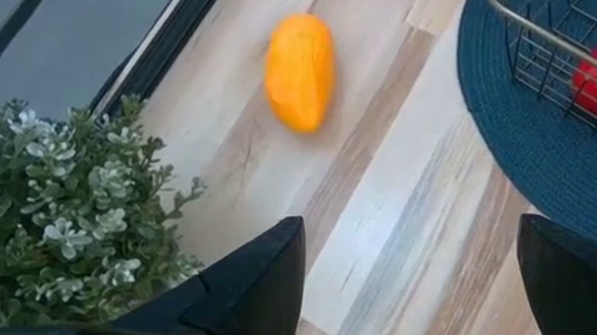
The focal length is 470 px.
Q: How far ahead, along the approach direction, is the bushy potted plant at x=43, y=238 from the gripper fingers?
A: Around 0.105 m
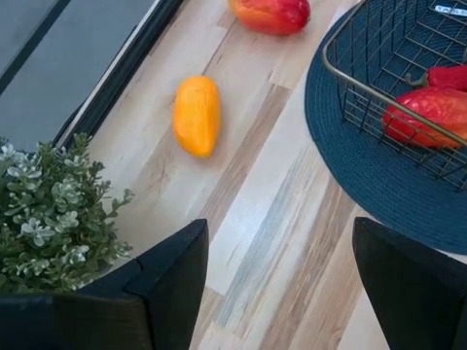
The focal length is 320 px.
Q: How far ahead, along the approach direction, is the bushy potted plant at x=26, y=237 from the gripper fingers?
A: Around 0.099 m
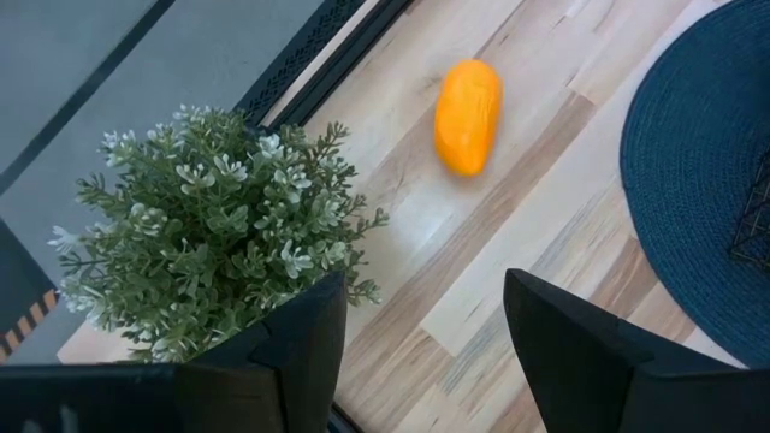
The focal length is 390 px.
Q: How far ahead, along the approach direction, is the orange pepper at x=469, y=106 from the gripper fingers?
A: Around 0.260 m
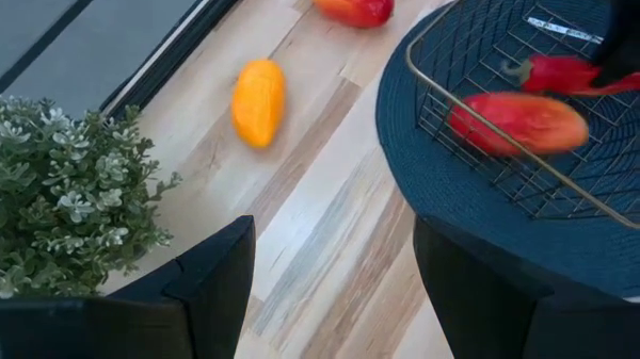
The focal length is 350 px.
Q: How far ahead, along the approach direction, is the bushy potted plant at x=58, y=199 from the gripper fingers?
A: Around 0.113 m
